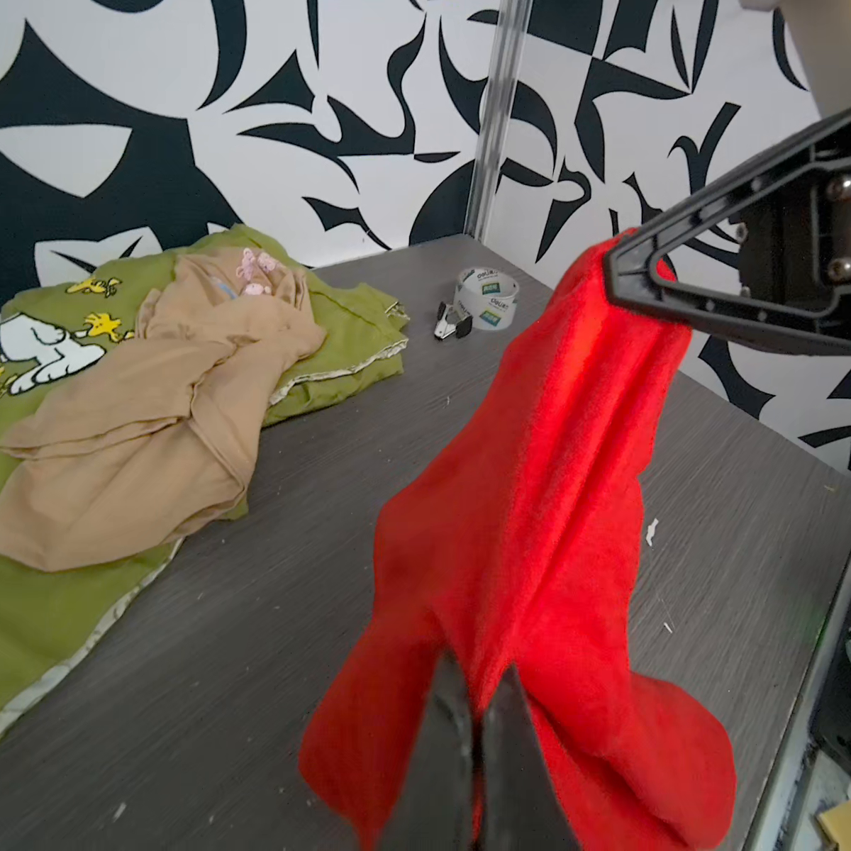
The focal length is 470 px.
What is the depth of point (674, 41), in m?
0.612
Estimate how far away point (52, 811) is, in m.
0.250
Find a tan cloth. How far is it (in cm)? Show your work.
Position in the image: (138, 445)
Edge pixels: (27, 564), (304, 284)
Apparent size = sqrt((304 - 27)^2 + (564 - 284)^2) = 394 px
Actual size ≈ 33.7 cm
Distance from the camera = focal length * actual size / apparent size = 470 * 33.7 / 394 = 40.2 cm
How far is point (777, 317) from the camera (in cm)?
14.5
